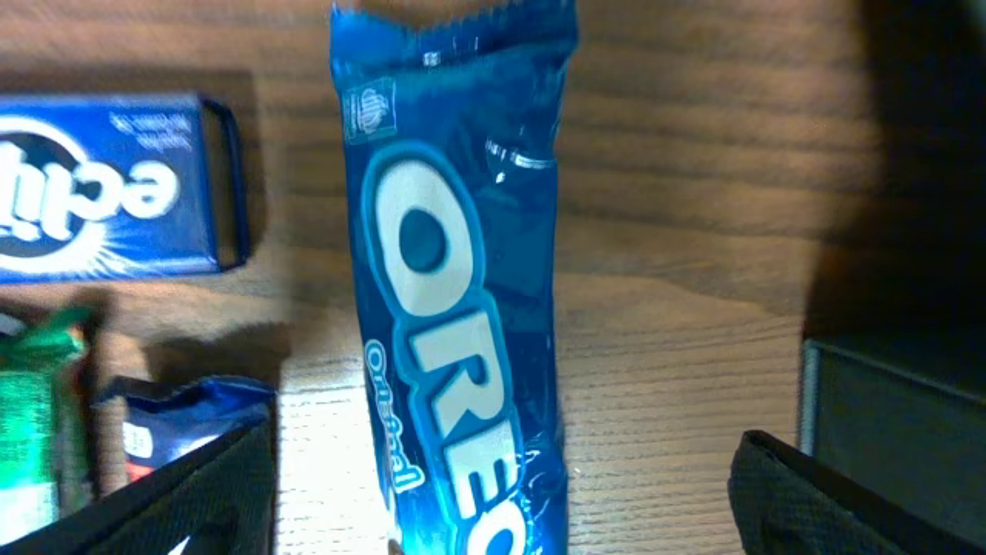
In the gripper's frame, what is the left/right and up/down move toward the blue Oreo packet seen at column 450, row 87? Use centimetres. Number only. Count left and up as positive. 0.8, 6.3
How far past the fingertips, in the pointing direction, is the blue Oreo packet seen at column 450, row 87? Use centimetres. Number only. 2.6
